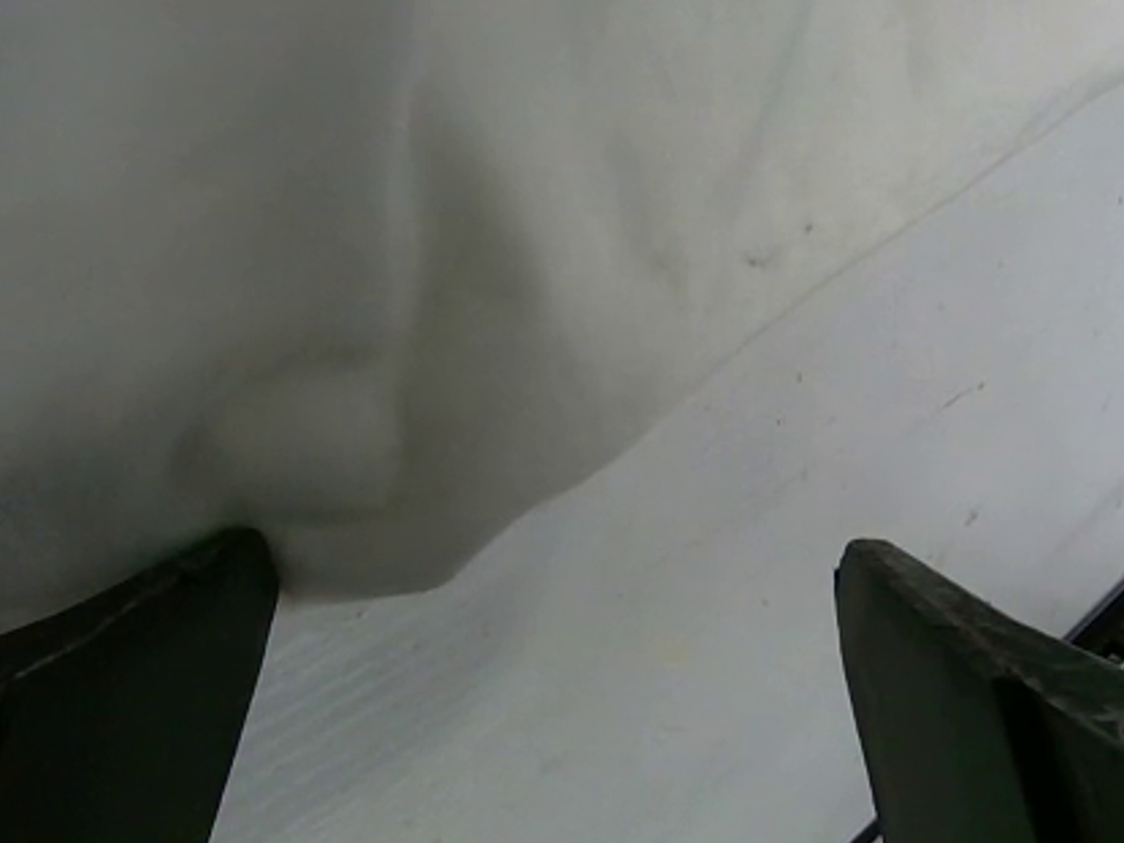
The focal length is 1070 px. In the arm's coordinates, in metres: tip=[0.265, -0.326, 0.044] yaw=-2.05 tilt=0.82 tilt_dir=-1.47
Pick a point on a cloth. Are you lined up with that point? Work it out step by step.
Cloth: at (304, 161)
Spot straight below the gripper: (426, 485)
Gap right in the picture ≈ -0.015 m
Gap up in the picture ≈ 0.053 m
Picture right, in the arm's axes = (cos(yaw), sin(yaw)) = (cos(-2.05), sin(-2.05)) = (-0.461, -0.887)
Picture up, in the arm's axes = (-sin(yaw), cos(yaw)) = (0.887, -0.461)
Move = gap right × picture right + gap up × picture up = -0.015 × (-0.461, -0.887) + 0.053 × (0.887, -0.461) = (0.054, -0.011) m
New position = tip + move = (0.265, -0.326) + (0.054, -0.011) = (0.319, -0.337) m
Length of the move = √(0.054² + (-0.011)²) = 0.055 m
Lined up (within 0.02 m)? 0.055 ≥ 0.02, so no
